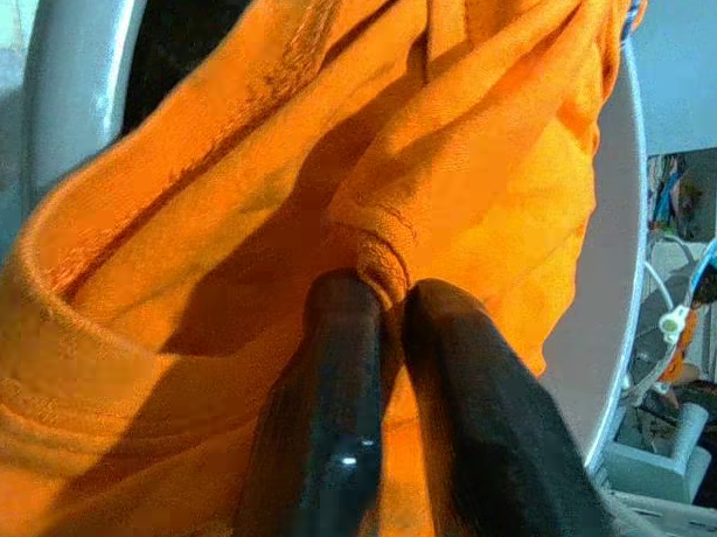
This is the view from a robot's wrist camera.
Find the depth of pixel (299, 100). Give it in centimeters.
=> Roughly 10 centimetres from the viewpoint.
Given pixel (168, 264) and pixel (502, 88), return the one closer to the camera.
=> Closer: pixel (168, 264)
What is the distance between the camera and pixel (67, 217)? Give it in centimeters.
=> 8 centimetres, roughly.
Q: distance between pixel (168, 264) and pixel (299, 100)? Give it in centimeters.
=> 4 centimetres or so.
